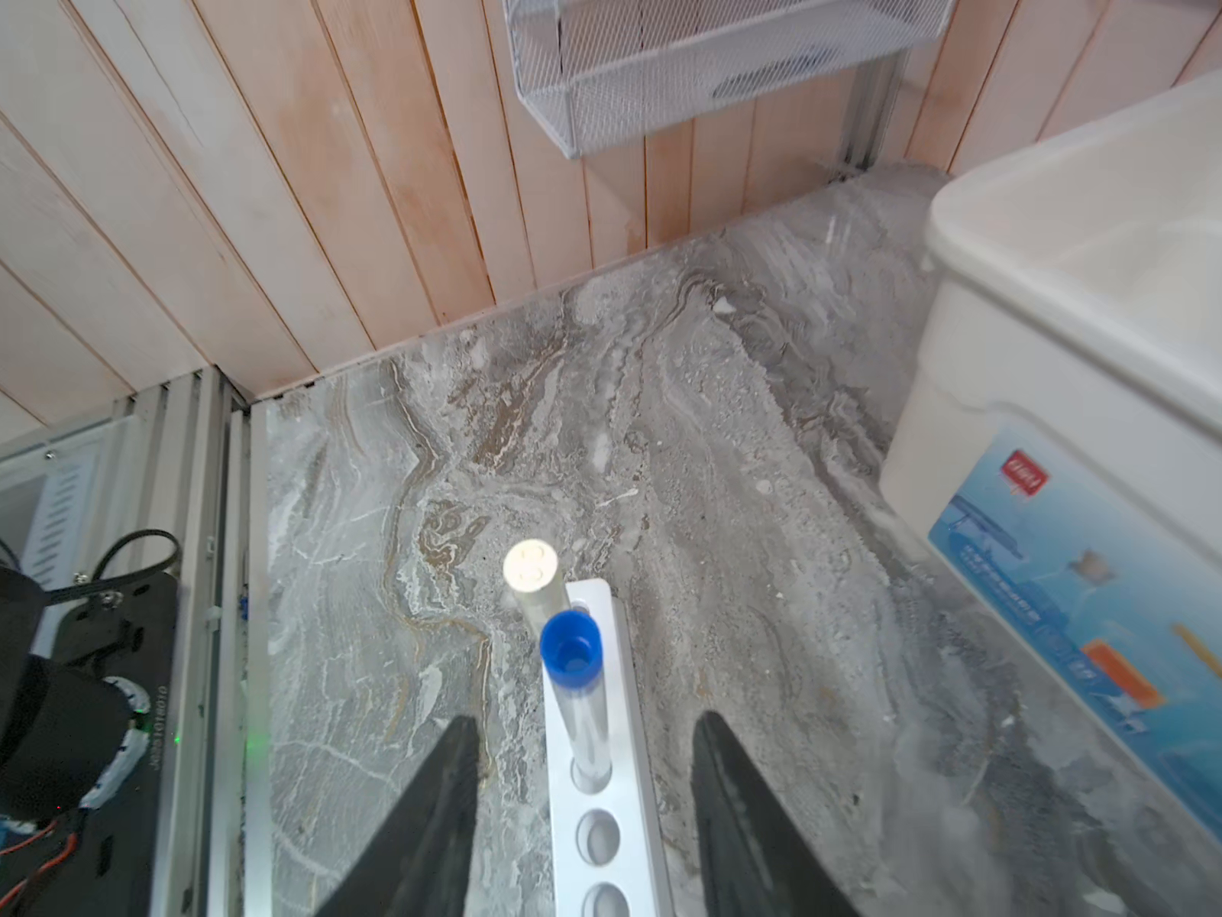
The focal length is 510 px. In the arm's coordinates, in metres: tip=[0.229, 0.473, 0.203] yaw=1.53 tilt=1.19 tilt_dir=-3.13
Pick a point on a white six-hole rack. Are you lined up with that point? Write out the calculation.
White six-hole rack: at (601, 843)
Spot straight below the gripper: (625, 835)
Error right in the image ≈ -0.009 m
Error up in the image ≈ -0.001 m
Image right, in the arm's axes = (cos(yaw), sin(yaw)) = (cos(1.53), sin(1.53)) = (0.041, 0.999)
Image up, in the arm's axes = (-sin(yaw), cos(yaw)) = (-0.999, 0.041)
Move = error right × image right + error up × image up = -0.009 × (0.041, 0.999) + (-0.001) × (-0.999, 0.041) = (0.001, -0.009) m
Goal = tip + move = (0.229, 0.473) + (0.001, -0.009) = (0.230, 0.464) m
Distance to move = √(0.001² + (-0.009)²) = 0.009 m
Lined up (within 0.02 m)? 0.009 < 0.02, so yes
